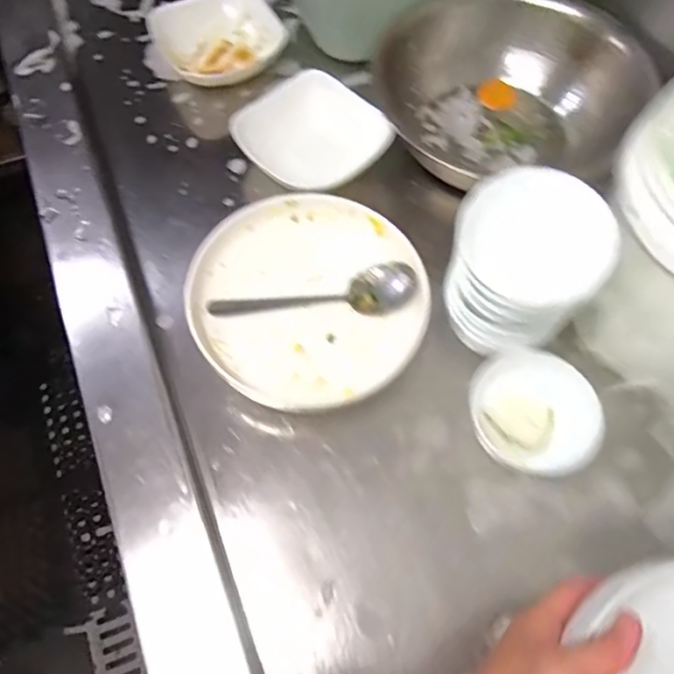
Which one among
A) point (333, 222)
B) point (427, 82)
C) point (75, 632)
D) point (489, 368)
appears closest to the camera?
point (489, 368)

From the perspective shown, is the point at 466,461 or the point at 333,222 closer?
the point at 466,461

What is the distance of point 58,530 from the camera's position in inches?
50.08

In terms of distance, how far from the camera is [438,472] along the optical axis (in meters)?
0.515

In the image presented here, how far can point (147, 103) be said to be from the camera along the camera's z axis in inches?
28.43

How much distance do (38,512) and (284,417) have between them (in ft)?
3.410

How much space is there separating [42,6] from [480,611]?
902mm

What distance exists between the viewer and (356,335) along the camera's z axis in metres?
0.570

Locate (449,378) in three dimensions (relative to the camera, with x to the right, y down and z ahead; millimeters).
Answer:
(112, 42, 585)

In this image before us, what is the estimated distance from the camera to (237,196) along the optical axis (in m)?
0.639

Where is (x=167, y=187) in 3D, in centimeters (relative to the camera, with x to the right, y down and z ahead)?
(-19.5, -17.1, 66.3)

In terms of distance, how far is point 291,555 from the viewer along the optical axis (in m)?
0.487

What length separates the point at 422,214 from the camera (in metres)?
0.703

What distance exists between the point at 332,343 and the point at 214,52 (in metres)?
0.442

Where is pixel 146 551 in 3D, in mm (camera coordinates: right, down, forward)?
(-154, 173, 467)

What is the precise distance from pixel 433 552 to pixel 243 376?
8.94 inches

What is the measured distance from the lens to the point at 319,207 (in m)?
0.610

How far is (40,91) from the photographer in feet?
2.311

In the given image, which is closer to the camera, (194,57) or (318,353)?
(318,353)

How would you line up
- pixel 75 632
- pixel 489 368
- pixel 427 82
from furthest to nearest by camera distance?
pixel 75 632
pixel 427 82
pixel 489 368

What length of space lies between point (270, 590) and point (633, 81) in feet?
2.024

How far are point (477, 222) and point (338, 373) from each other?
19.0cm

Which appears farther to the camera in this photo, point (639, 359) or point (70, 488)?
point (70, 488)
